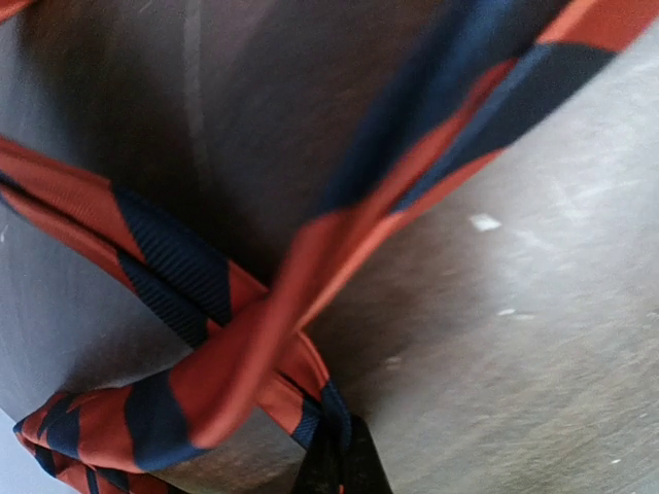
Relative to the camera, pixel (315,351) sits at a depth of 3.1 inches.
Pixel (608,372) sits 2.9 inches from the camera.
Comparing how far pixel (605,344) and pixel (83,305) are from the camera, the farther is pixel (83,305).
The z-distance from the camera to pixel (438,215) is 2.5 inches.
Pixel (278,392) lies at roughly 3.2 inches from the camera.
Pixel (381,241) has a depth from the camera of 2.6 inches.
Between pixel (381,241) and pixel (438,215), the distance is 0.5 inches.
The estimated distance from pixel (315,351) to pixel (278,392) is 0.6 inches.
